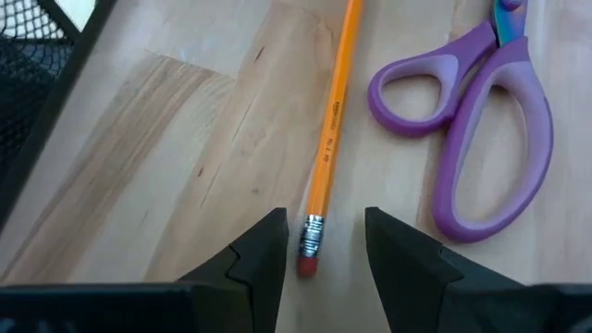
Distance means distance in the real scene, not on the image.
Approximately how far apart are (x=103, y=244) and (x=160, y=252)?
0.81 inches

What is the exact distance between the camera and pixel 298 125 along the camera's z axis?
0.123 m

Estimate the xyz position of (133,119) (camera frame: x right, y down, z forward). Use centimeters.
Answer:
(-6.7, -2.0, 12.1)

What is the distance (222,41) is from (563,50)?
0.161 m

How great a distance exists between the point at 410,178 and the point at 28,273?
141 millimetres

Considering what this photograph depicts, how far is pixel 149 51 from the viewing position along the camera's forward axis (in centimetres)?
13.1

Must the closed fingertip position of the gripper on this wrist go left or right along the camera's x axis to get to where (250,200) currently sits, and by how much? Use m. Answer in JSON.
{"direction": "left", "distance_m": 0.028}

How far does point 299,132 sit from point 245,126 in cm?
2.2

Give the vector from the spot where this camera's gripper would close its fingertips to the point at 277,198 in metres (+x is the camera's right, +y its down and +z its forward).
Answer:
(-0.018, -0.008, 0.004)

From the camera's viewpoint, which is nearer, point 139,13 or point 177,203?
point 177,203

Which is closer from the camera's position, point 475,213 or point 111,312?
point 111,312

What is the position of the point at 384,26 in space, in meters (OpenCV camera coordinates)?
(0.040, -0.068, 0.141)

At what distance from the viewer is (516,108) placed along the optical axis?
13.0 cm

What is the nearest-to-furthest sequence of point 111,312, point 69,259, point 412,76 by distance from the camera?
point 111,312 → point 69,259 → point 412,76

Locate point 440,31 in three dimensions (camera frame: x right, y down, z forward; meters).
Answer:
(0.068, -0.065, 0.141)

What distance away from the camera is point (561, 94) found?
0.133 meters

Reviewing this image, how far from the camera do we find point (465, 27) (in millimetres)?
143

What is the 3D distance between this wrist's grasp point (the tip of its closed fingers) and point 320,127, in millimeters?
39

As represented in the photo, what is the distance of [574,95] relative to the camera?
0.133 meters

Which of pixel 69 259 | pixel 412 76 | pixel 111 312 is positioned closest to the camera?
pixel 111 312

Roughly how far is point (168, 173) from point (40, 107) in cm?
5.3

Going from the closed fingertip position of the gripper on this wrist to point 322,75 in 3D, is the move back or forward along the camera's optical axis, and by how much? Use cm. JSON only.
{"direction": "forward", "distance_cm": 2.2}

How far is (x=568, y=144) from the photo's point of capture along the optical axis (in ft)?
0.413

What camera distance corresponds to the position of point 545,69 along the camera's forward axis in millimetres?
137

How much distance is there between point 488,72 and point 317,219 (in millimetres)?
95

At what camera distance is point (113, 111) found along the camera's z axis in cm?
12.1
